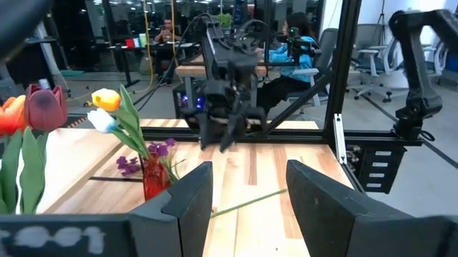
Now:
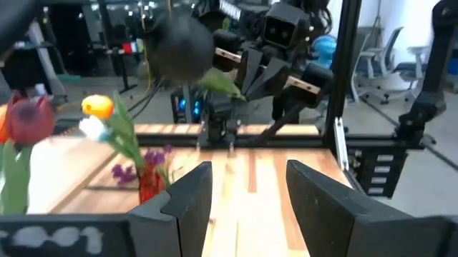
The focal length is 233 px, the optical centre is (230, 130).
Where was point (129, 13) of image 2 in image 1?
[132, 8]
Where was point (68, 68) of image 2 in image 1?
[71, 63]
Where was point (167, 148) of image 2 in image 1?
[170, 141]
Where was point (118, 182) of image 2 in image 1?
[123, 173]
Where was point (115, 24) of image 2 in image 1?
[118, 19]
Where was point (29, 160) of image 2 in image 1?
[45, 148]
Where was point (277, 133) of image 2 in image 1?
[277, 128]
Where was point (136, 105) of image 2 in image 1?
[138, 100]
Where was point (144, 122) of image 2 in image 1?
[147, 116]
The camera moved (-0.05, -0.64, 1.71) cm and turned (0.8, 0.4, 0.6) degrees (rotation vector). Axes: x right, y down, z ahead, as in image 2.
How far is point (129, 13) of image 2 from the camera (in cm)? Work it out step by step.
Same point in image 1: (132, 8)
Lens distortion: small
Without the rotation = (132, 8) rotated by (-0.8, -0.4, -0.6) degrees = (130, 13)
Shift in x = 130 − 129 = 1 px, too small to triangulate
Depth ≈ 431.2 cm
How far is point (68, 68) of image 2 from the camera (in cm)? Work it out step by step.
Same point in image 1: (71, 63)
Lens distortion: small
Without the rotation = (71, 63) rotated by (-0.8, -0.4, -0.6) degrees = (69, 68)
Shift in x = 69 − 68 = 1 px, too small to triangulate
Depth ≈ 470.7 cm
